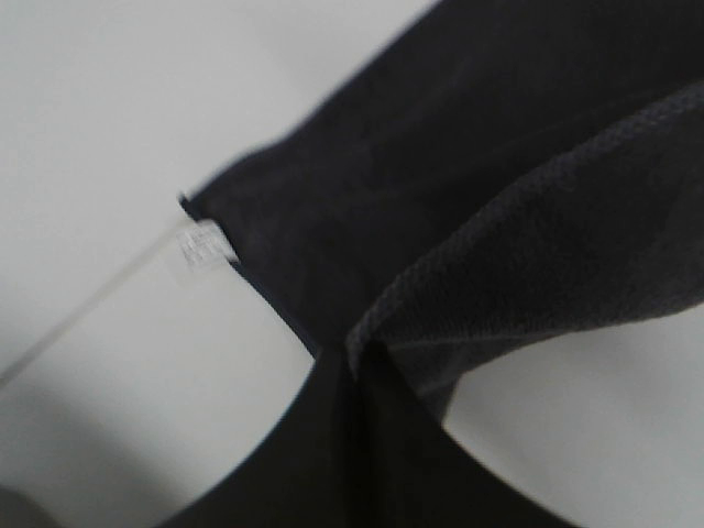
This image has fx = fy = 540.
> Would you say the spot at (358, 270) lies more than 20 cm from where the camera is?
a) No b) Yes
b)
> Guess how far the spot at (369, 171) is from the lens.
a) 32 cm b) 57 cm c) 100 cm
a)
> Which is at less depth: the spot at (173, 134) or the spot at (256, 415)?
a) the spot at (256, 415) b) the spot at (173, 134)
a)
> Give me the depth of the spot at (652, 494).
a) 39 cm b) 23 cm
b)
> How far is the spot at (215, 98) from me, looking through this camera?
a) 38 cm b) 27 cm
a)
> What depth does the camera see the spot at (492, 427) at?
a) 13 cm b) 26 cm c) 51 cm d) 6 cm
b)
